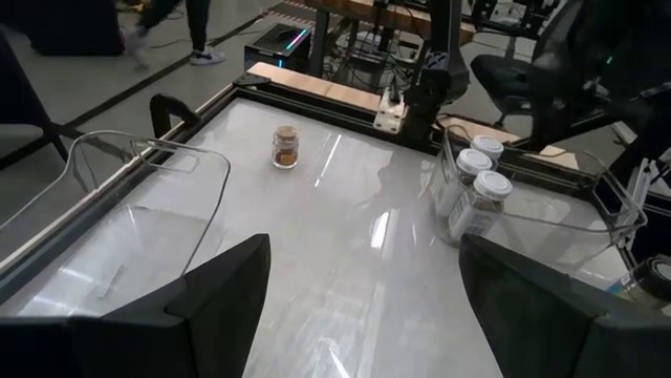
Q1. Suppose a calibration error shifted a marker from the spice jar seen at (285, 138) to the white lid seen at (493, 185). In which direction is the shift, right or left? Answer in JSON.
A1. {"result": "right"}

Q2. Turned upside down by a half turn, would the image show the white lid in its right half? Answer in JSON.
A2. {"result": "no"}

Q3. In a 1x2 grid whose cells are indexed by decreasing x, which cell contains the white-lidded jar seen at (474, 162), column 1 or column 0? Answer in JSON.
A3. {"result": "column 0"}

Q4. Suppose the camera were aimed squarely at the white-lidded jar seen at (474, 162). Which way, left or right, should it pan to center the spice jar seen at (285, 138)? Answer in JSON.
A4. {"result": "left"}

